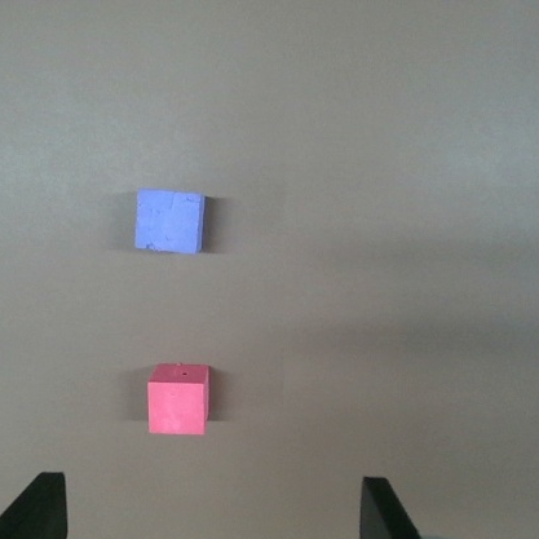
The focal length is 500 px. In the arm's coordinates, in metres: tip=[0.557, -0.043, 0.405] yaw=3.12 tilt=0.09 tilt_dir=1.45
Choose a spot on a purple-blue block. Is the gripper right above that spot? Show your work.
Purple-blue block: pixel (171, 216)
Where the gripper would land: (240, 305)
Error right in the picture ≈ -0.063 m
Error up in the picture ≈ 0.101 m
Picture right, in the arm's axes = (cos(yaw), sin(yaw)) = (cos(3.12), sin(3.12)) = (-1.000, 0.022)
Picture up, in the arm's axes = (-sin(yaw), cos(yaw)) = (-0.022, -1.000)
Move = error right × picture right + error up × picture up = -0.063 × (-1.000, 0.022) + 0.101 × (-0.022, -1.000) = (0.061, -0.102) m
Goal = tip + move = (0.557, -0.043) + (0.061, -0.102) = (0.618, -0.145) m
Length of the move = √(0.061² + (-0.102)²) = 0.119 m
Lined up (within 0.02 m)? 0.119 ≥ 0.02, so no
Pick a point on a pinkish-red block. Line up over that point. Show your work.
Pinkish-red block: pixel (177, 387)
Where the gripper would land: (240, 305)
Error right in the picture ≈ -0.066 m
Error up in the picture ≈ -0.076 m
Picture right, in the arm's axes = (cos(yaw), sin(yaw)) = (cos(3.12), sin(3.12)) = (-1.000, 0.022)
Picture up, in the arm's axes = (-sin(yaw), cos(yaw)) = (-0.022, -1.000)
Move = error right × picture right + error up × picture up = -0.066 × (-1.000, 0.022) + (-0.076) × (-0.022, -1.000) = (0.068, 0.075) m
Goal = tip + move = (0.557, -0.043) + (0.068, 0.075) = (0.625, 0.032) m
Length of the move = √(0.068² + 0.075²) = 0.101 m
Lined up before the move (within 0.02 m)? 0.101 ≥ 0.02, so no
